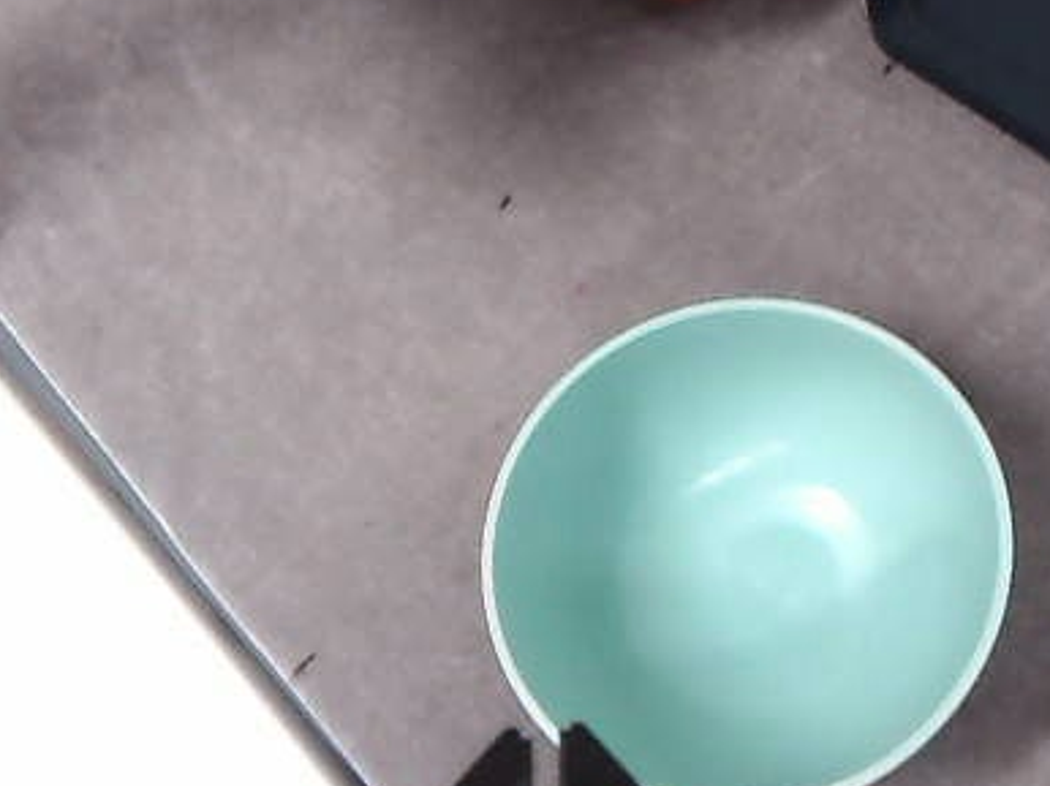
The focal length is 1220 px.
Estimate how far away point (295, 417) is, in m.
0.395
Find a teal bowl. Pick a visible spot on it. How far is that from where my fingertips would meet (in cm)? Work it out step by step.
Where the fingertips would meet: at (548, 769), depth ≈ 12.3 cm
Teal bowl: at (749, 545), depth ≈ 33.1 cm
Forward = object depth − fingertip depth = 33.1 − 12.3 = 20.8 cm
Right of the fingertips ≈ 5.6 cm
Down from the fingertips ≈ -1.1 cm
Distance = √(forward² + right² + down²) = √(20.8² + 5.6² + (-1.1)²) = 21.6 cm
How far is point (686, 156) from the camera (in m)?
0.377
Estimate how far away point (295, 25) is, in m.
0.449
